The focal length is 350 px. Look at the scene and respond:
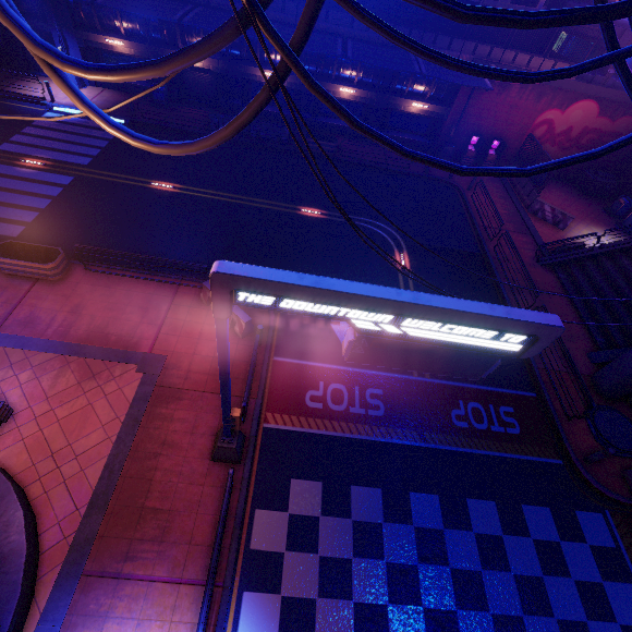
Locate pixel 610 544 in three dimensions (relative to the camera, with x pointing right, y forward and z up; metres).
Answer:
(8.97, 10.64, -6.97)

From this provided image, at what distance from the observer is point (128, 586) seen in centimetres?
788

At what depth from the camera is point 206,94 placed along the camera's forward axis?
24957 mm

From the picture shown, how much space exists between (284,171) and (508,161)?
17.4 metres

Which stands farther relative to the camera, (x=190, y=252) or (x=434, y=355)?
(x=190, y=252)

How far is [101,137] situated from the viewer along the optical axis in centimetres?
2057

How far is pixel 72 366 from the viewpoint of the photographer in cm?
1105

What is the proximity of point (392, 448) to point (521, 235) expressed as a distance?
16496mm

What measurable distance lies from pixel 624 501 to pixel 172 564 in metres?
13.9

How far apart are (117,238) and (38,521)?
11.3 meters

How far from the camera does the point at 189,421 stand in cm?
1060

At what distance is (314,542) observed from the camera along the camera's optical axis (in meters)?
9.29

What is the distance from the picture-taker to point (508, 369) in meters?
14.4

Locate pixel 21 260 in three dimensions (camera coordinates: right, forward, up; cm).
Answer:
(-1060, 1238, 196)

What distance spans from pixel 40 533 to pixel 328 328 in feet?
34.4

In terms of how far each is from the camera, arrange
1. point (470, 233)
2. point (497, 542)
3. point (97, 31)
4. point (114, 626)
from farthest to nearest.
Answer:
point (97, 31), point (470, 233), point (497, 542), point (114, 626)

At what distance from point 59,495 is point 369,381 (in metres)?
9.80

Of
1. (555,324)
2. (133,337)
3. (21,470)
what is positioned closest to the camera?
(555,324)

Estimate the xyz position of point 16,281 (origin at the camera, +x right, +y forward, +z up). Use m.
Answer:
(-11.13, 12.79, 1.26)

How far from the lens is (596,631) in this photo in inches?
359

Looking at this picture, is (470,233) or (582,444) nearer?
(582,444)

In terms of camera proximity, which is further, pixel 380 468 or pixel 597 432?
pixel 597 432

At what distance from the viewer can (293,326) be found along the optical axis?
45.8ft
